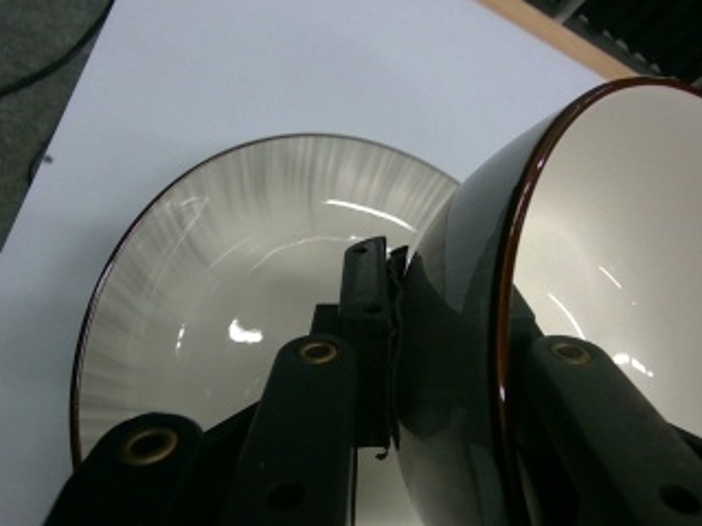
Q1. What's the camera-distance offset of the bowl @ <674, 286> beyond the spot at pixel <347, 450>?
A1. It's 11.1 cm farther away.

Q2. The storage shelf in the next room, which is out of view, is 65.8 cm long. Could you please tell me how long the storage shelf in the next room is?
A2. The storage shelf in the next room is 65.8 cm long.

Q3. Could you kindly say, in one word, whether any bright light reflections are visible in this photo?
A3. Yes

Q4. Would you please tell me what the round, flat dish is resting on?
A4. A white surface

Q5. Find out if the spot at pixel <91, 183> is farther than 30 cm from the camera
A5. No

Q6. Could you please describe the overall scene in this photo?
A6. A black gripper is holding a bowl-shaped piece of glazed tableware with a pale inside, a greyish outside and a brown rim. Behind it, a round, pale dish with a dark rim sits on a white surface. A grey floor with a dark cable is partly visible at the upper left.

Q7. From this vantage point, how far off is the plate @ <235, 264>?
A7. 16.6 cm or so.

